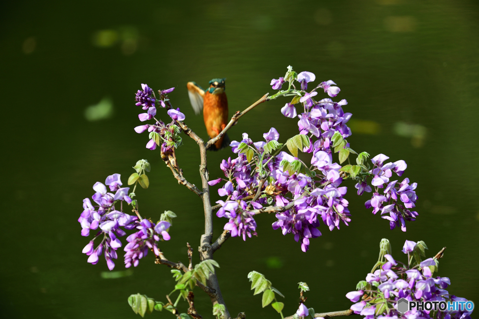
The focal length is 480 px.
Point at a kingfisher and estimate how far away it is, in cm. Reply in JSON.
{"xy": [211, 109], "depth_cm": 91.2}
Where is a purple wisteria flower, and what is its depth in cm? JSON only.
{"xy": [105, 220], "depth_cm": 68.1}
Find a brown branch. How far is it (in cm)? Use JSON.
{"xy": [235, 120], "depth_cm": 77.2}
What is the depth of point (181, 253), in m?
1.187
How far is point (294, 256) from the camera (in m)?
1.189
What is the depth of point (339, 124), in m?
0.729
